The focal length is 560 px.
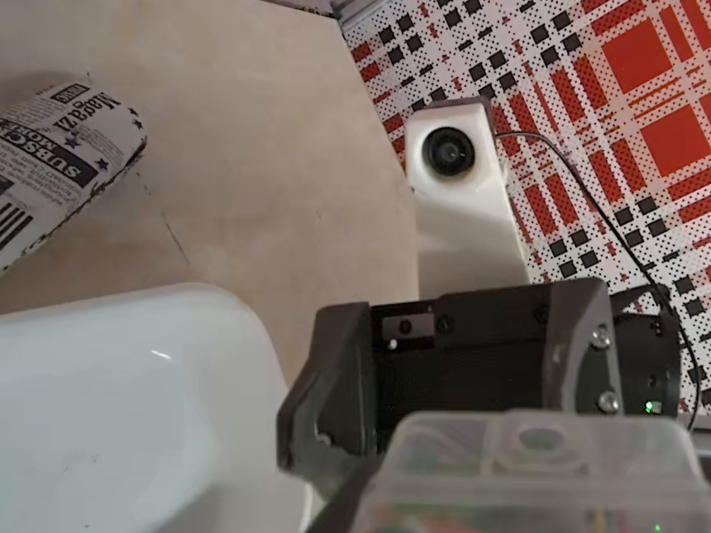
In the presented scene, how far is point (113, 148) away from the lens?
16.17 inches

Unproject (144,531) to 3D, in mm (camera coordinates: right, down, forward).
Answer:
(-107, 134, 390)

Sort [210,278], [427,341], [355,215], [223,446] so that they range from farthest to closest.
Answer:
[355,215] > [210,278] > [223,446] > [427,341]

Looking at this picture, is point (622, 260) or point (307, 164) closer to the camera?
point (307, 164)

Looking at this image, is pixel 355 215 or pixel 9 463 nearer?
pixel 9 463

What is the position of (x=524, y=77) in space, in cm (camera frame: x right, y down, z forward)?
(22.3, -24.0, 71.1)

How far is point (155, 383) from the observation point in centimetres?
42.0

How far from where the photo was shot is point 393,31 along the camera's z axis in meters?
0.81

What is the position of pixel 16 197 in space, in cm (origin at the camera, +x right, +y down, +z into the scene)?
(-16.8, -3.9, 36.1)

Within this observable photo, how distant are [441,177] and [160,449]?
26.6 centimetres

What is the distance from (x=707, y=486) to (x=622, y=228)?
27.03 inches

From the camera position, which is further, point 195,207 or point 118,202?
point 195,207

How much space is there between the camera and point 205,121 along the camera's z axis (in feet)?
1.73

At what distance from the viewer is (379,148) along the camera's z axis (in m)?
0.73

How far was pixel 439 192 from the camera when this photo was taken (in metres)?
0.23

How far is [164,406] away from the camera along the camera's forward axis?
0.42 metres

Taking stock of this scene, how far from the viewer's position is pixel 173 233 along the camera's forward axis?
46.8cm

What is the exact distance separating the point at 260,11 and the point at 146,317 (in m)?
0.39

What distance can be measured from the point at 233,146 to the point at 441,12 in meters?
0.38

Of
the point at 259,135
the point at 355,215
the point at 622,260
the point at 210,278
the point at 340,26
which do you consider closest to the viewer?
the point at 210,278

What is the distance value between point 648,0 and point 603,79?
0.11 m

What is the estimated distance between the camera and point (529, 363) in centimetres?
22.1

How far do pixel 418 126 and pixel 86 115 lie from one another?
26.7 cm
